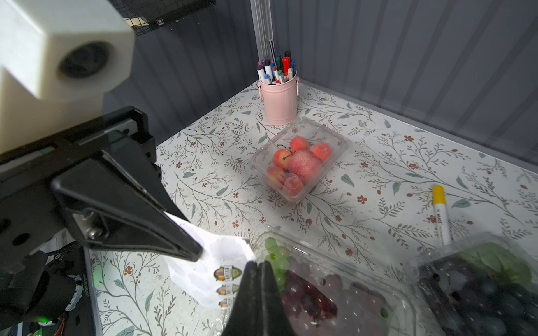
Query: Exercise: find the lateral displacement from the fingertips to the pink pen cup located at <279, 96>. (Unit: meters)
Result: Best guess: 0.041 meters right.
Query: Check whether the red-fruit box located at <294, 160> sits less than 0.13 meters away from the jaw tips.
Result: no
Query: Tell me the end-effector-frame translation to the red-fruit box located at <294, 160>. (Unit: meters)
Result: Move 0.064 meters right, 0.072 meters down and 0.279 meters forward.
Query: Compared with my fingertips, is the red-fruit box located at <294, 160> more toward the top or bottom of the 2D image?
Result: The red-fruit box located at <294, 160> is nearer the top of the 2D image than the fingertips.
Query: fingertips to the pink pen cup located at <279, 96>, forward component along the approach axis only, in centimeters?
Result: 42.4 centimeters from the fingertips.
